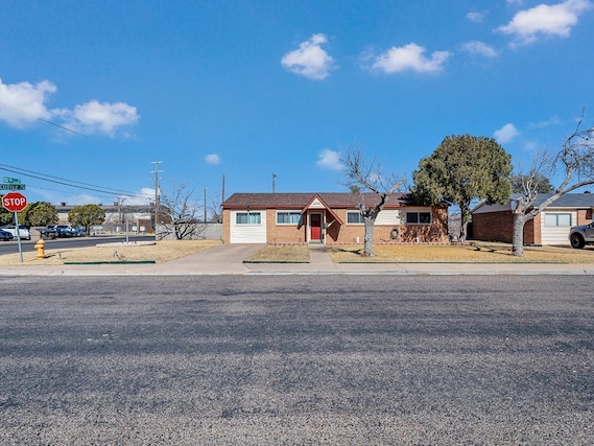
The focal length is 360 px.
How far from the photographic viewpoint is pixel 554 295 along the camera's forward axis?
808 cm

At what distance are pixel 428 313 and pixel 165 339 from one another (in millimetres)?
4343

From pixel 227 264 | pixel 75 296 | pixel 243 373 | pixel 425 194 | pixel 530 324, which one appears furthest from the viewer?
pixel 425 194

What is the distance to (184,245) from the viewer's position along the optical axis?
24.2 meters

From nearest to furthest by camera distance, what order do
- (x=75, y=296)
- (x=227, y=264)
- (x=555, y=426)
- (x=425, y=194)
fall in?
(x=555, y=426) → (x=75, y=296) → (x=227, y=264) → (x=425, y=194)

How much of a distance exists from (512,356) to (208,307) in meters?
5.09

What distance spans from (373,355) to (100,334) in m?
3.86

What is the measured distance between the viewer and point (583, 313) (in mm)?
6262

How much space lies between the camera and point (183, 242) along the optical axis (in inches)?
1136

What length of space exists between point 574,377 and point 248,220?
24.4 metres

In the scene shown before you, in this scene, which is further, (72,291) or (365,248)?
(365,248)

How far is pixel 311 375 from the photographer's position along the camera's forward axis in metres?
3.79

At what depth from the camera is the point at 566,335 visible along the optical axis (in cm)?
503

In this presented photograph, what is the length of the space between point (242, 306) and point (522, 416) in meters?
5.09

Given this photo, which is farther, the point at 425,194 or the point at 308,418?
the point at 425,194

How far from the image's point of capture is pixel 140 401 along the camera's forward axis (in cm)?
327

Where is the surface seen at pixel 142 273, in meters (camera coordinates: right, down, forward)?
(-5.06, 1.65, 12.06)

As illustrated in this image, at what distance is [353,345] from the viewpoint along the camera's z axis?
4.74 meters

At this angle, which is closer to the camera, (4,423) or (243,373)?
(4,423)

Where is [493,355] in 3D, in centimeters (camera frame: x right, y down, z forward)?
(234, 158, 429)

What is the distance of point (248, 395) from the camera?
3.37m

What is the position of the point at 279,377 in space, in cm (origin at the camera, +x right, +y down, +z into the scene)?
(-18, 159, 375)

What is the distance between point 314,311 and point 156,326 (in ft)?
8.73
